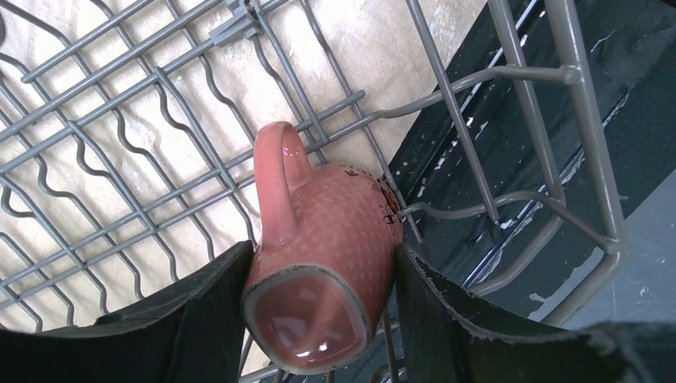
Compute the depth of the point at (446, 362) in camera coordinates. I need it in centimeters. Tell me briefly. Close to 6.7 cm.
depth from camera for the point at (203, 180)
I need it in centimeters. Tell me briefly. Approximately 19.9 cm.
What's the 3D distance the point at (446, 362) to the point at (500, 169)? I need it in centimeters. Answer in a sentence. That's roughly 15.0 cm.
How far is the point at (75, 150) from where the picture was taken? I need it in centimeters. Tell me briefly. Depth: 19.7 cm.
